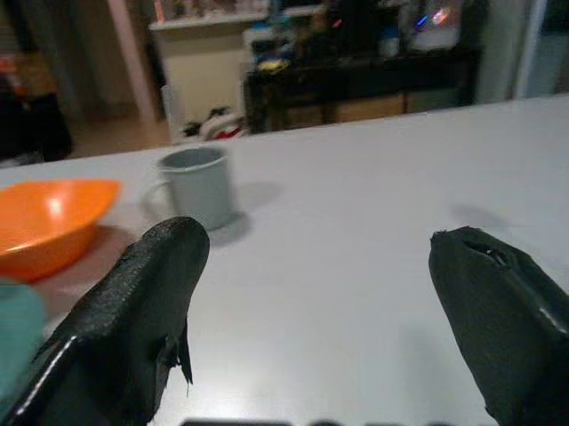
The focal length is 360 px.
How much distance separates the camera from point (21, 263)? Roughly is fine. 30 cm
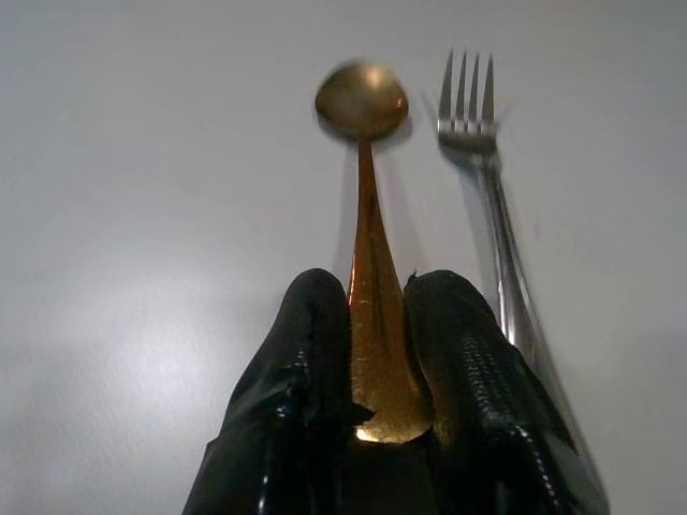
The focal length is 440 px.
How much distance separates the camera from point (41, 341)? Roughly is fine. 11 cm
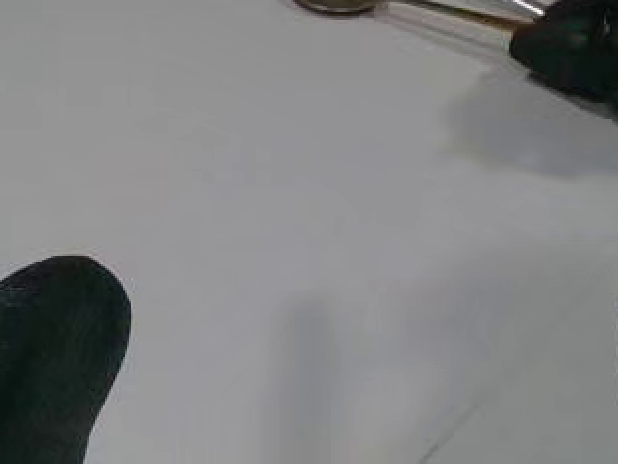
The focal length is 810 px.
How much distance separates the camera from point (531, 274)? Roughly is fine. 24 cm
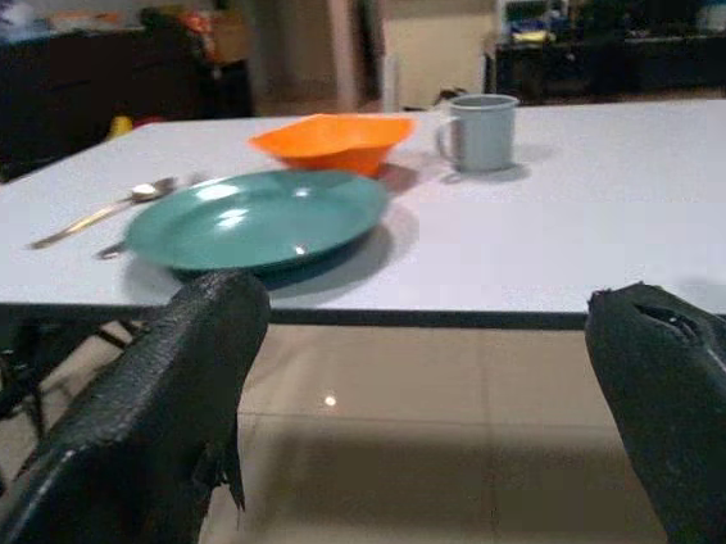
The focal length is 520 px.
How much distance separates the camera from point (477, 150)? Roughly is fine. 59 cm
